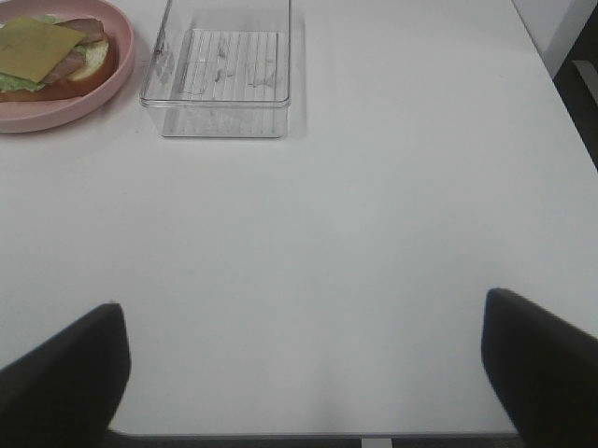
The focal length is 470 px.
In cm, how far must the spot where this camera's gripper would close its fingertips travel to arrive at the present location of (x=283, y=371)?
22.0

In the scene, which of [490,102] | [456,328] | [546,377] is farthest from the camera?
[490,102]

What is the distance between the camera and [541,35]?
0.526 meters

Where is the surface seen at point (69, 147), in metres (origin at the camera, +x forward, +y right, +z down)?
(0.438, -0.213, -0.055)

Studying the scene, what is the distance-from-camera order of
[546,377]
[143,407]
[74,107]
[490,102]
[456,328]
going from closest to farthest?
[546,377] < [143,407] < [456,328] < [74,107] < [490,102]

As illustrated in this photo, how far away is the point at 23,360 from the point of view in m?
0.089

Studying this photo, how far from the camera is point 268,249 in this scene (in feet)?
1.242

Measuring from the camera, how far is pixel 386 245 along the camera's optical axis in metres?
0.382

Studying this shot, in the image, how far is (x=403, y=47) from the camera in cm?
53.2

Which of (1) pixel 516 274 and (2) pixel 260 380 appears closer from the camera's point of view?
(2) pixel 260 380

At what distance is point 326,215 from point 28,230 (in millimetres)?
245

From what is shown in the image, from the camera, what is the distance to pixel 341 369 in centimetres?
32.5

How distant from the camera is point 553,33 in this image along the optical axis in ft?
1.646

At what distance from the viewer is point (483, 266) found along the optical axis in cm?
37.2

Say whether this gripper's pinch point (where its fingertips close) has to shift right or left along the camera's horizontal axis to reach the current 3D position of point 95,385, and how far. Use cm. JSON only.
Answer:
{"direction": "left", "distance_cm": 4.4}

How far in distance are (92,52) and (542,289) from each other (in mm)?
469

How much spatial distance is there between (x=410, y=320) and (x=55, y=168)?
333mm

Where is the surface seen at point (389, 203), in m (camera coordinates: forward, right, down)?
(0.407, 0.078, -0.004)

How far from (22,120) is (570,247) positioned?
0.482 meters

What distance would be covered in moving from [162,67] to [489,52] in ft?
1.164

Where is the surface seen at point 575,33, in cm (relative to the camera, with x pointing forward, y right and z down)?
(49.1, 28.7, -18.2)

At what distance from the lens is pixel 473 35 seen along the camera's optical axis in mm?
546

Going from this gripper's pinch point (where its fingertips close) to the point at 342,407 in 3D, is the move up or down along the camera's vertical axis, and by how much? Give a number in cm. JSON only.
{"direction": "down", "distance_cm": 10.1}

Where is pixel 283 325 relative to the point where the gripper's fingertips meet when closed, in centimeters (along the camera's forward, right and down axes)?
(22.2, -1.2, 5.5)

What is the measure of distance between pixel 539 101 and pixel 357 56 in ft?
0.638

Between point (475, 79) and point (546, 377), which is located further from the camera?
point (475, 79)

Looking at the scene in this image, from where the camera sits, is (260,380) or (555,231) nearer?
(260,380)
